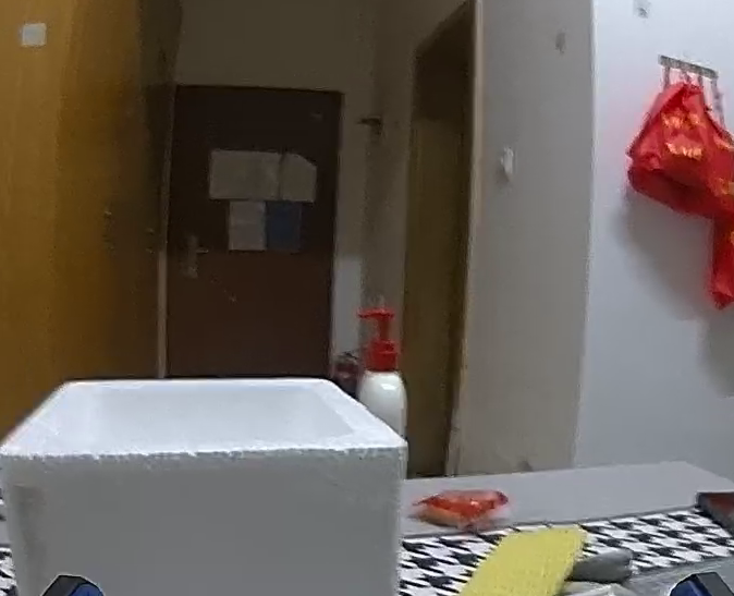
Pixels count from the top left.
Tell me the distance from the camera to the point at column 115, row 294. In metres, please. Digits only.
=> 2.31
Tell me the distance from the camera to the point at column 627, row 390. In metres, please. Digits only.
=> 1.61
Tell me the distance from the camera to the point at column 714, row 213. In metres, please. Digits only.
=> 1.55
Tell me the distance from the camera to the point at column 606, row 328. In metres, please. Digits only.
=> 1.59
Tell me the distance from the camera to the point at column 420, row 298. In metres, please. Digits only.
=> 3.10
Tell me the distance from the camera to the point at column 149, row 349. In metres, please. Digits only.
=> 3.42
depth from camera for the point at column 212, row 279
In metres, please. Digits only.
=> 3.98
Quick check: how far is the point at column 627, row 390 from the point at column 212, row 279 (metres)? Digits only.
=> 2.88
